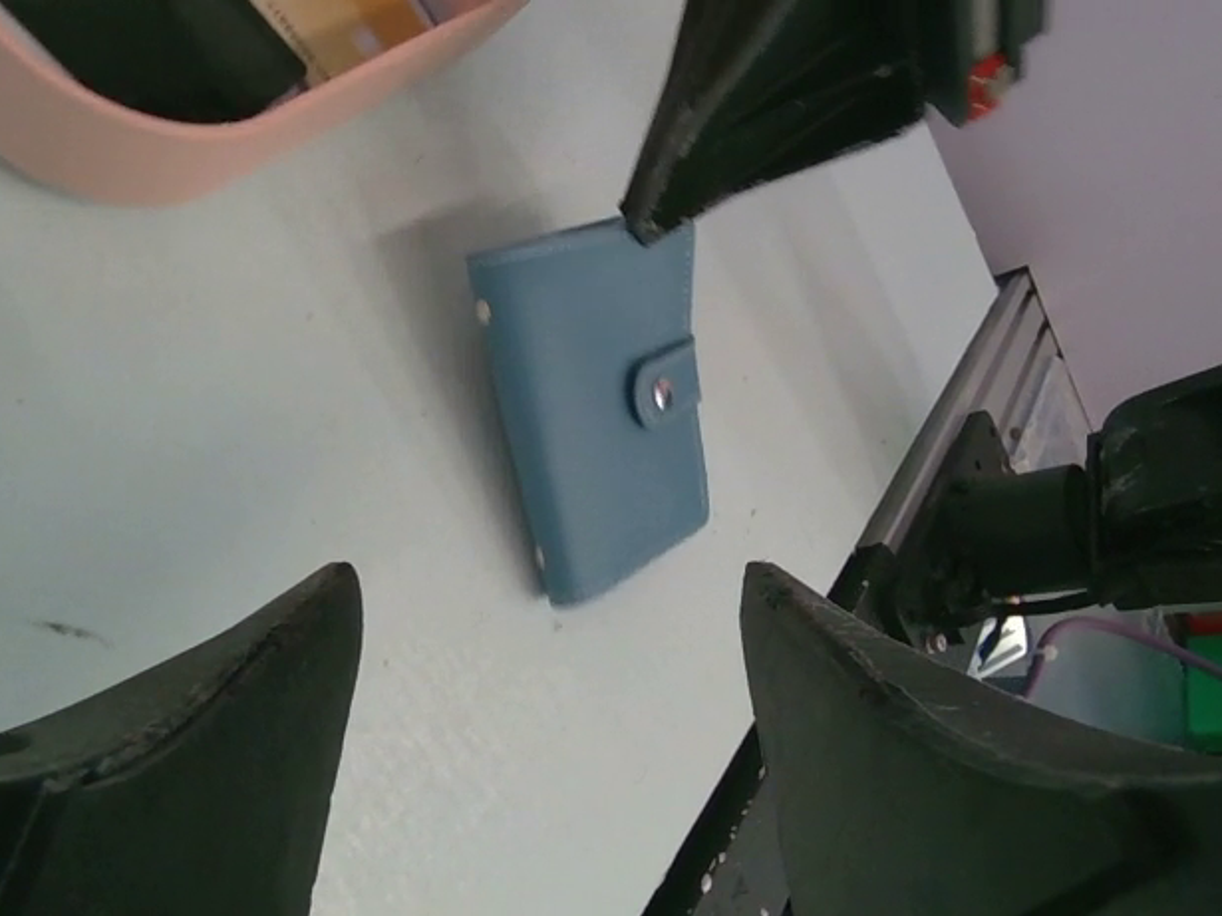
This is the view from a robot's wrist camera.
I'm curious how long the wallet at pixel (581,293) is.
[1] 0.10 m
[2] 0.05 m
1
What depth would a depth sensor at the camera report for the wallet at pixel (581,293)?
[1] 0.24 m
[2] 0.16 m
[3] 0.11 m
[4] 0.07 m
1
